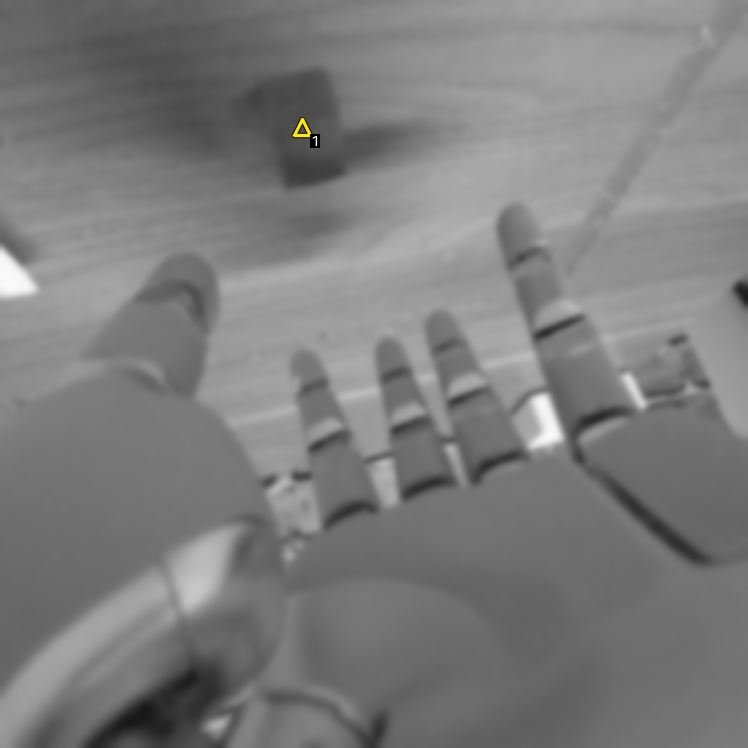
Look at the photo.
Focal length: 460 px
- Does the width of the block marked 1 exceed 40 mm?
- no
